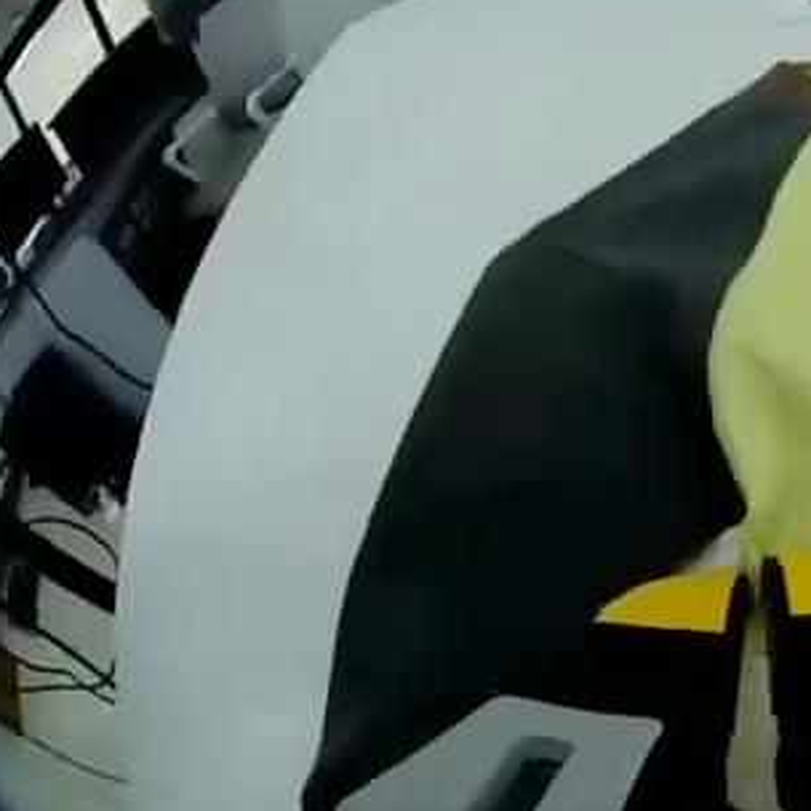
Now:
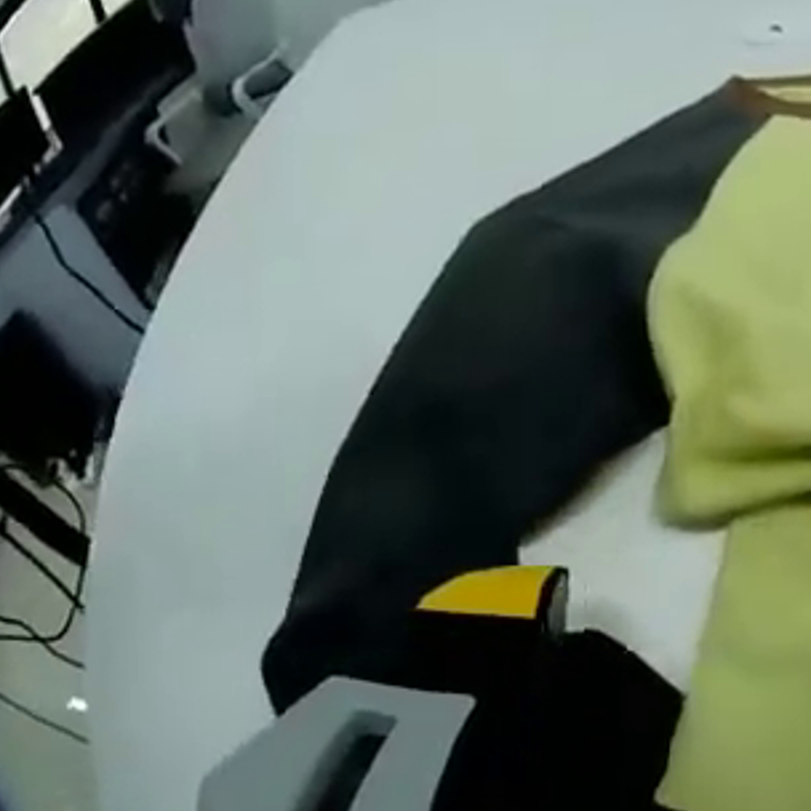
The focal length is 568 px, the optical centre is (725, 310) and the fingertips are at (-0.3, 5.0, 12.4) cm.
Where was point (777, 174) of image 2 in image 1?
out of view
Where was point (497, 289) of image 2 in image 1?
[528, 335]
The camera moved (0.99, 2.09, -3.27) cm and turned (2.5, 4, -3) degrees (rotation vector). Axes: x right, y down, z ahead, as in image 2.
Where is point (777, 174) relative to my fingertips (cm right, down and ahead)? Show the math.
In image 1: out of view, so can't triangulate
Depth by eye ≈ 24.3 cm
Right of the camera = (x − centre x) × depth / focal length = (777 − 725) × 24.3 / 568 = 2.2 cm
Down from the camera = (y − centre y) × depth / focal length = (174 − 310) × 24.3 / 568 = -5.8 cm
From the fingertips = (right, down, depth) − fingertips = (2.2, -5.8, 24.3) − (-0.3, 5.0, 12.4) = (2.5, -10.8, 11.9) cm
Is that point where the fingertips would close? no
